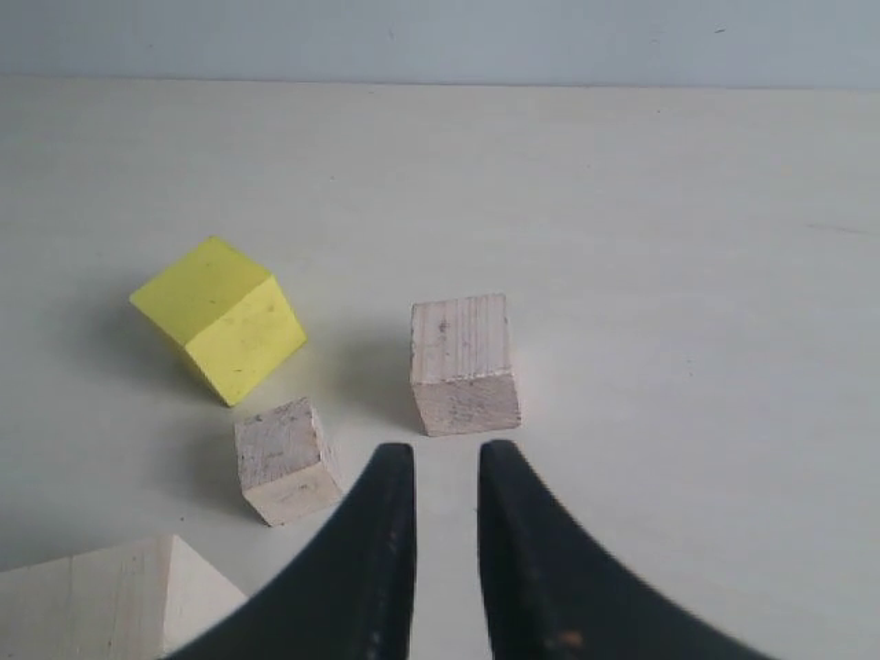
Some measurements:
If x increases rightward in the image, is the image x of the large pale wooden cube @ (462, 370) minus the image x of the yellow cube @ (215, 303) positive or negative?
positive
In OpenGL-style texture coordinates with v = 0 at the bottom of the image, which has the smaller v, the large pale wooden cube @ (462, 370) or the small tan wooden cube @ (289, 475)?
the small tan wooden cube
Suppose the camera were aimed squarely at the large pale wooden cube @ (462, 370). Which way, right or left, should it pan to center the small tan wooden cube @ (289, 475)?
left
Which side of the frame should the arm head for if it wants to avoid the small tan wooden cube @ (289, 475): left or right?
right
